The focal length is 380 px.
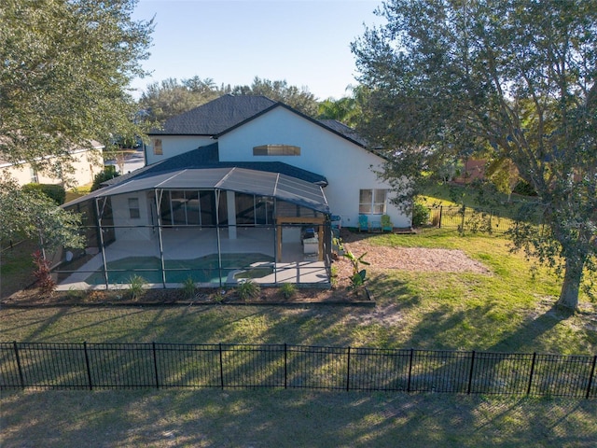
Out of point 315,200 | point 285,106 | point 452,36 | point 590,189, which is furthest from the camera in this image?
point 285,106

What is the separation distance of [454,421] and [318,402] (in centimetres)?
261

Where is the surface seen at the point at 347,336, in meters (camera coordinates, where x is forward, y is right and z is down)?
(10.16, 1.30, 2.99)

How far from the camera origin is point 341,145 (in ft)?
63.3

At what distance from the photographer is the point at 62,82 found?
31.1ft

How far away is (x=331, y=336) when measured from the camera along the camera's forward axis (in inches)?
399

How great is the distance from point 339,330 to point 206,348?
3.53 meters

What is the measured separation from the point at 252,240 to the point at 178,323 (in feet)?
25.7

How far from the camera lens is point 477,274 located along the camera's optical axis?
575 inches

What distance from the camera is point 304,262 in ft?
50.1

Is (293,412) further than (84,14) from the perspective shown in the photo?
No

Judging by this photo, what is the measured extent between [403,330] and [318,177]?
33.1 ft

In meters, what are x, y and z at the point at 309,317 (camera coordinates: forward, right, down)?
(11.15, 0.31, 2.74)

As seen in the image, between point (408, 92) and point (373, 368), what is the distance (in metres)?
7.82

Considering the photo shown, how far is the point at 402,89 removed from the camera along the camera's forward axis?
11883 mm

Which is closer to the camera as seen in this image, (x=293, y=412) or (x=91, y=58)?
(x=293, y=412)

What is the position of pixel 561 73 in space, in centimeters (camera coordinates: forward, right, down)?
(1026, 705, -405)

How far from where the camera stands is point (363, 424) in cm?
713

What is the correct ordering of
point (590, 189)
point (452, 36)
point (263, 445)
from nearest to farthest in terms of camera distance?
1. point (263, 445)
2. point (590, 189)
3. point (452, 36)

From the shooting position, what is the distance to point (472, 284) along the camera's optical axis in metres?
13.7

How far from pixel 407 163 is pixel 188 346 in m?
8.95

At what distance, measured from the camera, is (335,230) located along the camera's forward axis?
17984mm

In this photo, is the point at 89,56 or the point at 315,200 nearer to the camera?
the point at 89,56
